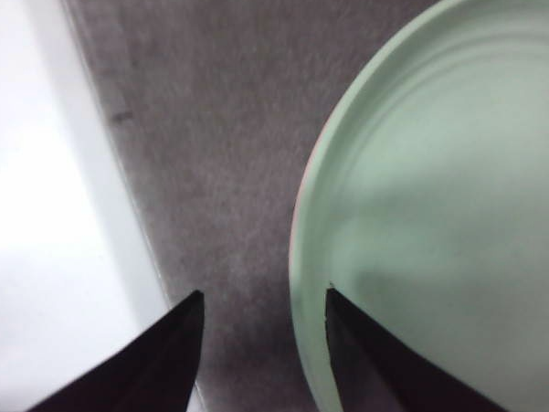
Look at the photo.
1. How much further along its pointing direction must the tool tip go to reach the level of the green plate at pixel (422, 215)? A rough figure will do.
around 6 cm
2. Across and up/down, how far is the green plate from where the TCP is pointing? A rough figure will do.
right by 7 cm / up by 0 cm
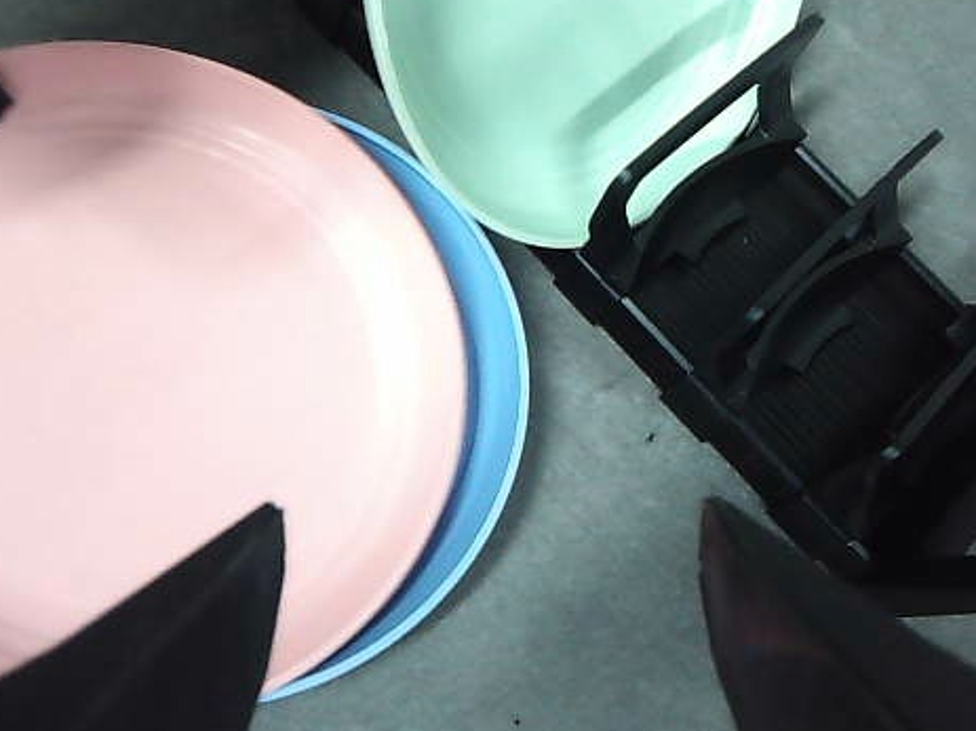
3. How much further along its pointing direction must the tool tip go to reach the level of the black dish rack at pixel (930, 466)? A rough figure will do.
around 20 cm
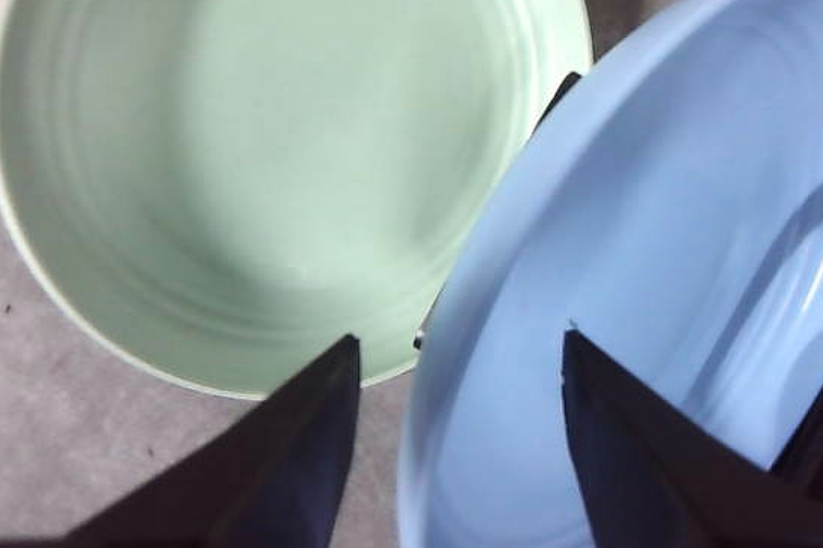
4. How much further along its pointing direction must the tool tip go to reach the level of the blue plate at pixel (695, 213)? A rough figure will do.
around 8 cm
